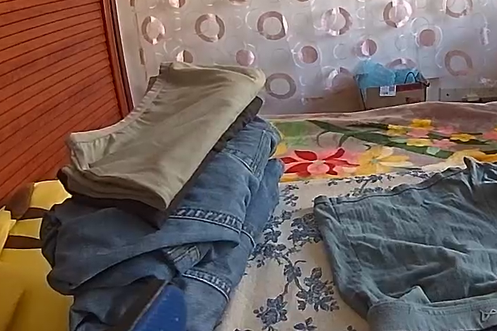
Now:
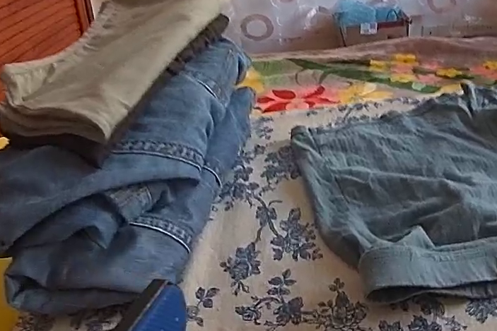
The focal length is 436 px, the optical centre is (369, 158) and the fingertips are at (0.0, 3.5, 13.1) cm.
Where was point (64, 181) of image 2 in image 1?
[129, 238]
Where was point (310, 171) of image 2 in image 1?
[330, 236]
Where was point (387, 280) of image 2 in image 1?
[389, 328]
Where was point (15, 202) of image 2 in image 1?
[85, 251]
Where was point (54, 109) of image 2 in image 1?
[119, 178]
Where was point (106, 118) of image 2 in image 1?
[166, 190]
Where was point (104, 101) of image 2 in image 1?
[164, 176]
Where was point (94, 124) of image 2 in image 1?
[156, 195]
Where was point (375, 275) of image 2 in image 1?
[380, 324]
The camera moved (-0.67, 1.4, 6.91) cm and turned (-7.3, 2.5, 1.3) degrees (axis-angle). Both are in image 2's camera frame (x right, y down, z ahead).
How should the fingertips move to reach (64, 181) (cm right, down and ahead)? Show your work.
Match in image 1: (129, 238)
Lens distortion: too large to triangulate
Estimated depth ≈ 22.0 cm
Right of the camera ≈ -18.8 cm
Down from the camera ≈ 1.4 cm
Offset = (right, down, depth) − fingertips = (-18.8, 1.4, 22.0) − (0.0, 3.5, 13.1) = (-18.8, -2.1, 8.9) cm
Is that point where the fingertips would close? no
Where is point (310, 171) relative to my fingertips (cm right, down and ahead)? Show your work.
Match in image 1: (330, 236)
Lens distortion: too large to triangulate
Estimated depth ≈ 37.6 cm
Right of the camera = (x − centre x) × depth / focal length = (310 − 369) × 37.6 / 436 = -5.1 cm
Down from the camera = (y − centre y) × depth / focal length = (171 − 158) × 37.6 / 436 = 1.1 cm
Offset = (right, down, depth) − fingertips = (-5.1, 1.1, 37.6) − (0.0, 3.5, 13.1) = (-5.1, -2.4, 24.5) cm
Is that point where the fingertips would close? no
